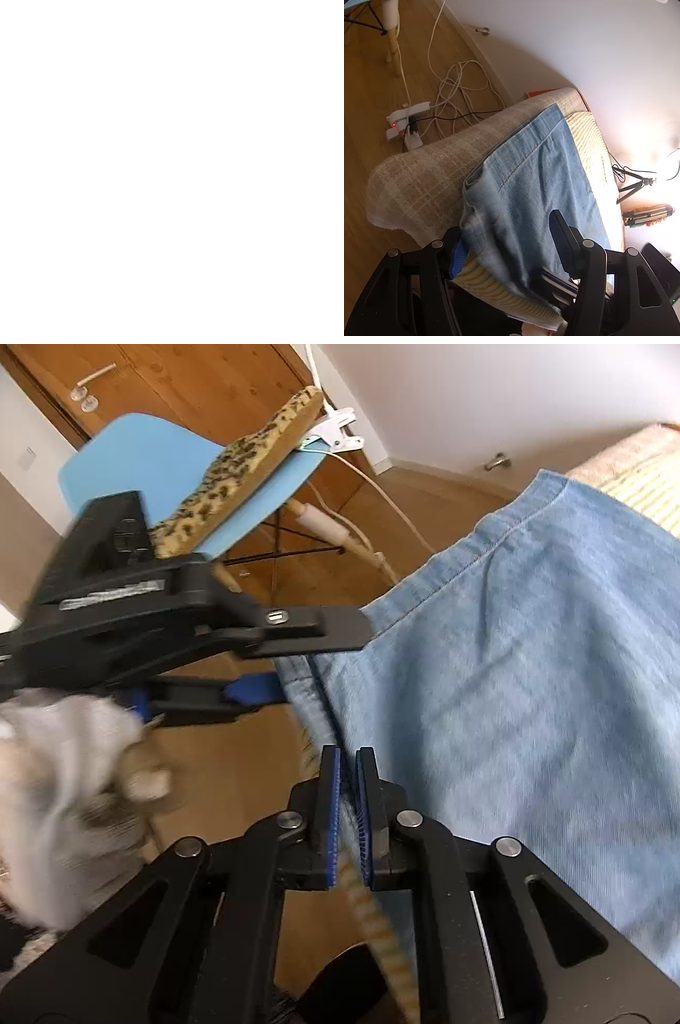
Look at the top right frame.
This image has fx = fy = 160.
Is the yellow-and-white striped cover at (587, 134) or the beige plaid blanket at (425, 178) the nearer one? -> The beige plaid blanket.
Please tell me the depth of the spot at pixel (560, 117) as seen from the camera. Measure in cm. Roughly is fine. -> About 24 centimeters.
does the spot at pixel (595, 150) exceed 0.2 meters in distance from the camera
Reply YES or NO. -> YES.
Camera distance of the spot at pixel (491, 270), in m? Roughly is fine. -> About 0.11 meters.
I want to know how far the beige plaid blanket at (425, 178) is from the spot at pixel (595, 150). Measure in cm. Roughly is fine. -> About 41 centimeters.
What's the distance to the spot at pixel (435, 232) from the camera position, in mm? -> About 97 millimeters.
